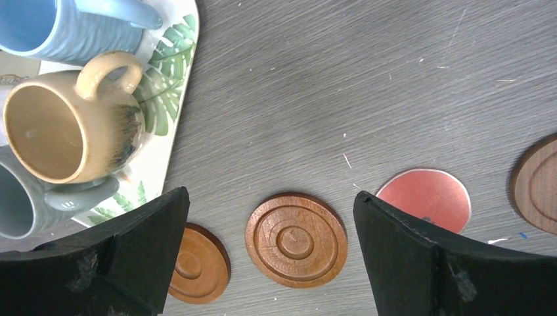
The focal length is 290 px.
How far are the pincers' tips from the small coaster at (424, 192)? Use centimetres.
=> 17.9 centimetres
